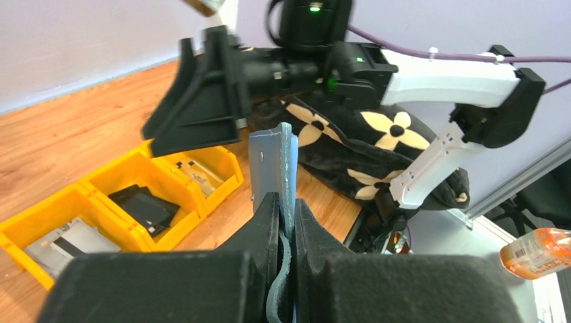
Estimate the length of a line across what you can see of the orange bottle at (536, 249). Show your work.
Physical span ≈ 11.0 cm
Opposite edges: (531, 232), (545, 275)
Span in the image = sqrt((545 - 531)^2 + (275 - 232)^2) = 45 px
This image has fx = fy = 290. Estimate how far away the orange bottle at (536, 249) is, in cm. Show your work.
Distance from the camera = focal length * physical span / span in the image = 290 * 11.0 / 45 = 70.9 cm
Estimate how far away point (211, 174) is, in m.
0.648
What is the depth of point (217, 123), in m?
0.269
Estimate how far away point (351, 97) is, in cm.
33.3
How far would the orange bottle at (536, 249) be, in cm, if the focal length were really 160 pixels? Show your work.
Distance from the camera = focal length * physical span / span in the image = 160 * 11.0 / 45 = 39.1 cm
